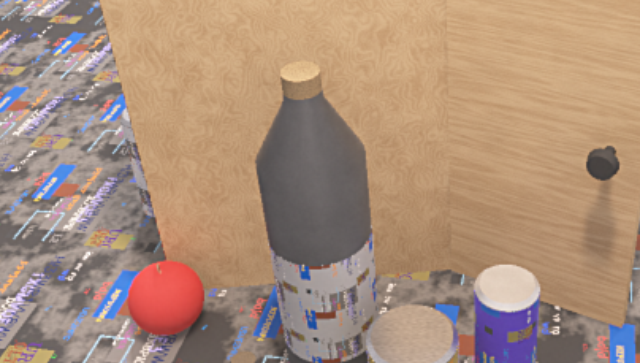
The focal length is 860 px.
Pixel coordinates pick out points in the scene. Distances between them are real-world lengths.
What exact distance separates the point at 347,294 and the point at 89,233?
1.332ft

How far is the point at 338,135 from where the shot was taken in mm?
660

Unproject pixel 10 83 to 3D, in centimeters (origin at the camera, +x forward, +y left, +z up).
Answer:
(131.9, 45.5, 14.7)

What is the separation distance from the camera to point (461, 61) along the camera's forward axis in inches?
29.16

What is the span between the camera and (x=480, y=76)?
0.739 m

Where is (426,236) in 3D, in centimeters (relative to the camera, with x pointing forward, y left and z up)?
(87.9, -10.9, -5.7)

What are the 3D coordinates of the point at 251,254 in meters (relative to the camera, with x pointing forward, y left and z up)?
(0.894, 0.069, -0.073)

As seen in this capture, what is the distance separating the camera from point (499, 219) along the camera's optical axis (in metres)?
0.821

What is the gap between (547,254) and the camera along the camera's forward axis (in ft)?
2.664

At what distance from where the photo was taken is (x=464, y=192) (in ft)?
2.713

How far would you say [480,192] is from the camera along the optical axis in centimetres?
81.5

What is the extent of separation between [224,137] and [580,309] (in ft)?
1.249

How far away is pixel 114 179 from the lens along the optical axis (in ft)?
3.596

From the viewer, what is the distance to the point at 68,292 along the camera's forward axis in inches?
37.11
